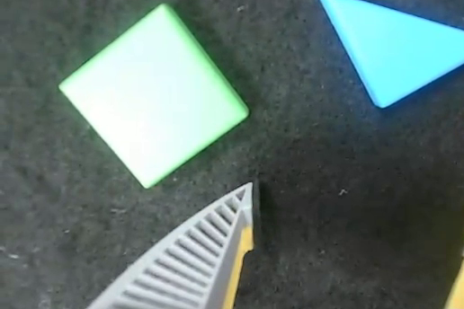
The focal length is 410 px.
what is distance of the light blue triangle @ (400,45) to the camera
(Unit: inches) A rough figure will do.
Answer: Approximately 4 in.
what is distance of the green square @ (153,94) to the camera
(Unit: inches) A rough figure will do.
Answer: Approximately 4 in.
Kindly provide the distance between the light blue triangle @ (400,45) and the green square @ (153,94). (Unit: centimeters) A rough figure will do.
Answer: Approximately 6 cm.
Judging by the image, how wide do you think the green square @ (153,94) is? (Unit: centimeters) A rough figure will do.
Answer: Approximately 4 cm.
